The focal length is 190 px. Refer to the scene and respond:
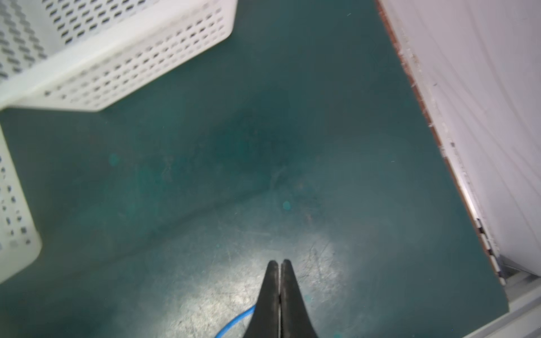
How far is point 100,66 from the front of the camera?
160 mm

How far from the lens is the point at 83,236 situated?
0.214 meters

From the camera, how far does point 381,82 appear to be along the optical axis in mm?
253

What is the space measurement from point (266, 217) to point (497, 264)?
13.56 inches

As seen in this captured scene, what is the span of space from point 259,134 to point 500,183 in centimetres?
33.1

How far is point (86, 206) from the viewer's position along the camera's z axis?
217 millimetres

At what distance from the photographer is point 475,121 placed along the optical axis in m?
0.259

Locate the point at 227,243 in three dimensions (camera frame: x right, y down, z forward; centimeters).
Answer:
(-6.1, 8.9, 22.3)

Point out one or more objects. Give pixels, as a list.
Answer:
- blue cable [234, 322]

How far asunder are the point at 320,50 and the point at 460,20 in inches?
6.81

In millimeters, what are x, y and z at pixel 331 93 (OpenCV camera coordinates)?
(67, -85, 247)

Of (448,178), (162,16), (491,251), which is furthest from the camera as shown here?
(491,251)

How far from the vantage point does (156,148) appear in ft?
0.748

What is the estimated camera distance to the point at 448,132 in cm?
30.0

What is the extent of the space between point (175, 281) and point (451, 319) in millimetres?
331

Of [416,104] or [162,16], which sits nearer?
[162,16]

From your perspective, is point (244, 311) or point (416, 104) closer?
point (244, 311)

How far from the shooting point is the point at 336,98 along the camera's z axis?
247mm
